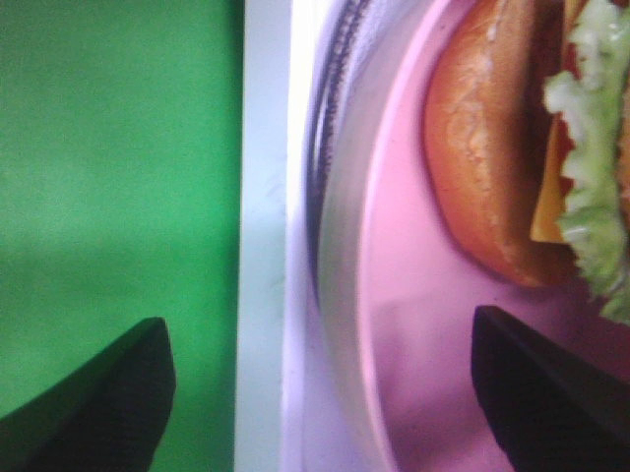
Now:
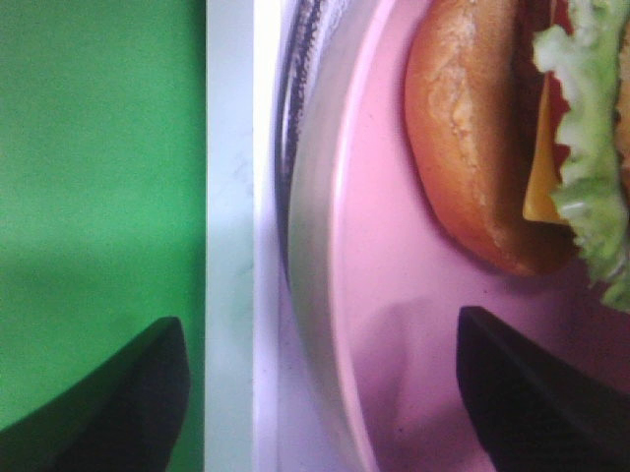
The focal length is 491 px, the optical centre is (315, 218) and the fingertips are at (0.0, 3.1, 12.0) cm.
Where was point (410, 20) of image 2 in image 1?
[434, 50]
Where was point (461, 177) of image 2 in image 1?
[475, 199]
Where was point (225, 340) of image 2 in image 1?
[257, 342]
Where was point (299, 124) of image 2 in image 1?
[331, 149]
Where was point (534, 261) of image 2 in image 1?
[542, 274]
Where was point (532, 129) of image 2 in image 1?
[541, 160]
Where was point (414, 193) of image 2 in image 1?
[432, 211]
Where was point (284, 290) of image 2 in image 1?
[312, 302]
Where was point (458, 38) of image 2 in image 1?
[476, 75]
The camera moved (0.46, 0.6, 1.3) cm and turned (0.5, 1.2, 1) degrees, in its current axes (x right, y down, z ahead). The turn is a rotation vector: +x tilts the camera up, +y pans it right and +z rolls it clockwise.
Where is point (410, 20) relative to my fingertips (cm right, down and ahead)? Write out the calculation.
Same point in image 1: (434, 50)
Lens distortion: small
Without the rotation = (434, 50) rotated by (-0.5, -1.2, -1) degrees = (420, 54)
Parallax in y = 54 - 20 = 34 px
Pixels from centre = 54 - 218 = -164 px
Depth = (focal length × move down - pixels from centre × move ahead) / parallax = (491 × 0.6 - (-164) × 1.3) / 34 = (294.6 - (-213.2)) / 34 = 507.8 / 34 = 14.9 cm
Right of the camera = (x - centre x) × depth / focal length = (410 - 315) × 14.9 / 491 = 2.9 cm
Down from the camera = (y - centre y) × depth / focal length = (20 - 218) × 14.9 / 491 = -6.0 cm
From the fingertips = (right, down, depth) - fingertips = (2.9, -6.0, 14.9) - (0.0, 3.1, 12.0) = (2.9, -9.1, 2.9) cm
If I closed now, would that point be between the fingertips? no
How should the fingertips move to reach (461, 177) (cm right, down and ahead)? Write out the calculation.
Same point in image 1: (475, 199)
Lens distortion: small
Without the rotation = (475, 199) rotated by (-0.5, -1.2, -1) degrees = (463, 201)
Parallax in y = 201 - 177 = 24 px
Pixels from centre = 201 - 218 = -17 px
Depth = (focal length × move down - pixels from centre × move ahead) / parallax = (491 × 0.6 - (-17) × 1.3) / 24 = (294.6 - (-22.1)) / 24 = 316.7 / 24 = 13.2 cm
Right of the camera = (x - centre x) × depth / focal length = (461 - 315) × 13.2 / 491 = 3.9 cm
Down from the camera = (y - centre y) × depth / focal length = (177 - 218) × 13.2 / 491 = -1.1 cm
From the fingertips = (right, down, depth) - fingertips = (3.9, -1.1, 13.2) - (0.0, 3.1, 12.0) = (3.9, -4.2, 1.2) cm
If I closed now, would that point be between the fingertips? no
